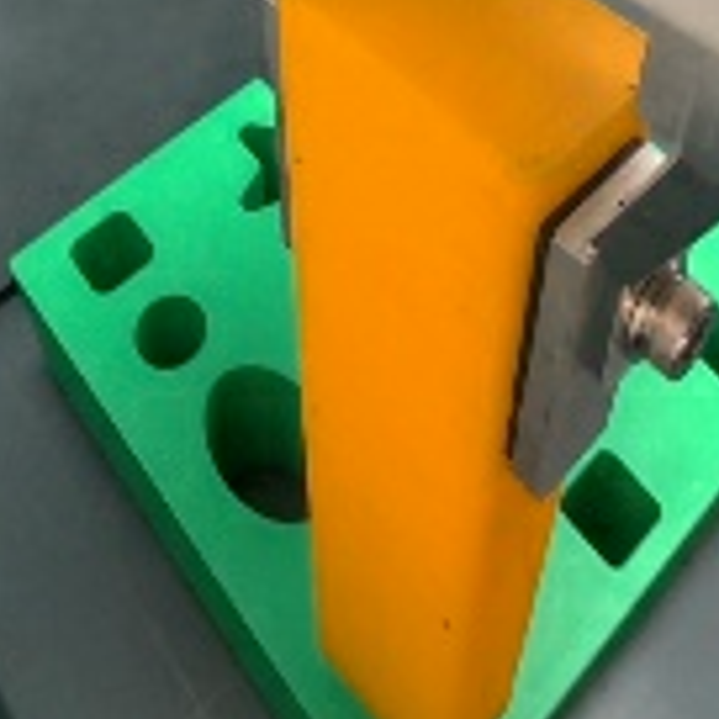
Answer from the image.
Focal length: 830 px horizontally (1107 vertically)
The spot at (457, 224) is how far from the camera? Answer in cm. Number only.
11.3
Does the camera see the spot at (600, 393) from a shorter distance than the spot at (621, 547)?
yes
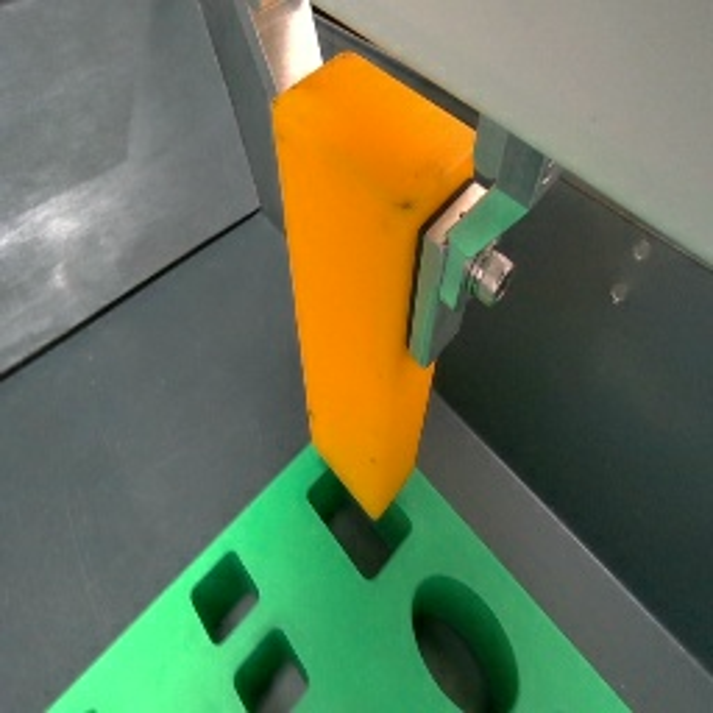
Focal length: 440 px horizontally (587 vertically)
The spot at (190, 669) is how far from the camera? Answer in cm. Number only.
20.0
Does the camera see the spot at (332, 104) from a shorter distance than the spot at (232, 112)?
yes
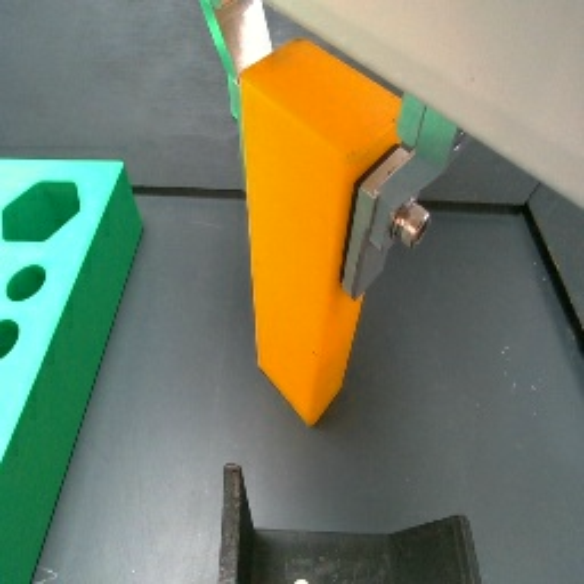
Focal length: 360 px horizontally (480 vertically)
The spot at (299, 329) is how far from the camera? Answer in cm. Number only.
17.0
Does the camera see the spot at (525, 528) from a shorter distance than the spot at (448, 149)?
no
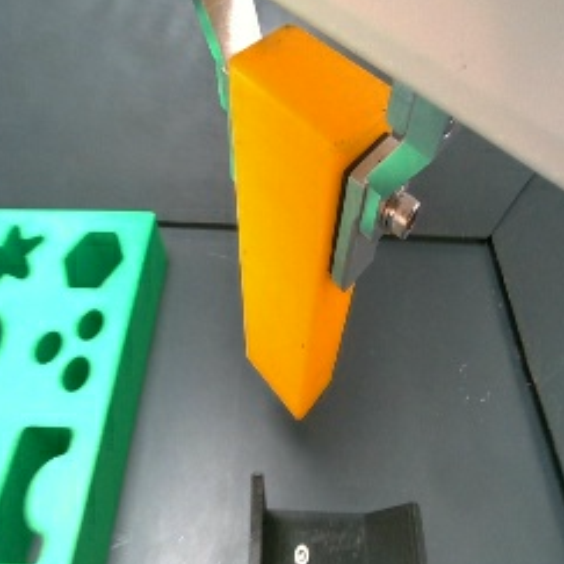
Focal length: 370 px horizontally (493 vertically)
The spot at (470, 421) is how far from the camera? Answer in cm. Number only.
29.7
Does the camera see the spot at (251, 268) from a shorter distance than the spot at (444, 488)?
yes
